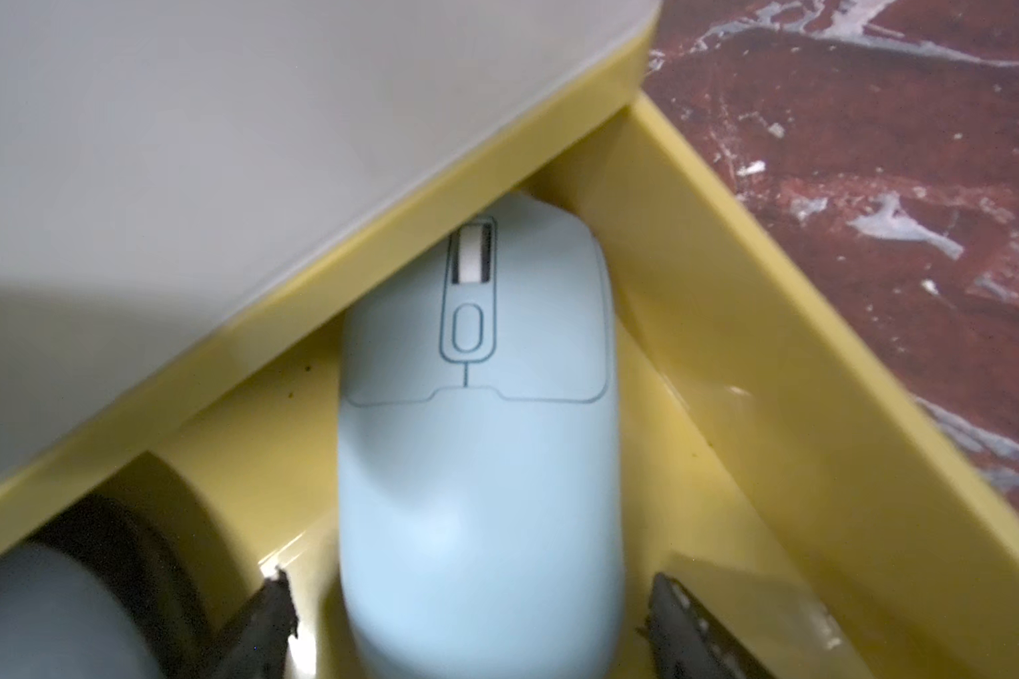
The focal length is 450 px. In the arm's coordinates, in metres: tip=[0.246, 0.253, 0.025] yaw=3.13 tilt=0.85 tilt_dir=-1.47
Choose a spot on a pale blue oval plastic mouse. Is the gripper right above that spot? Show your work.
Pale blue oval plastic mouse: pixel (479, 480)
Where the gripper would land: (470, 603)
Offset right in the picture ~ 0.005 m
Offset up in the picture ~ 0.020 m
Picture right, in the arm's axes = (cos(yaw), sin(yaw)) = (cos(3.13), sin(3.13)) = (-1.000, 0.012)
Picture up, in the arm's axes = (-sin(yaw), cos(yaw)) = (-0.012, -1.000)
Move = offset right * picture right + offset up * picture up = 0.005 * (-1.000, 0.012) + 0.020 * (-0.012, -1.000) = (-0.005, -0.020) m
Target = tip + move = (0.246, 0.253) + (-0.005, -0.020) = (0.241, 0.233) m
Distance to move = sqrt((-0.005)**2 + (-0.020)**2) = 0.021 m
Lined up (within 0.02 m)? 0.021 >= 0.02, so no
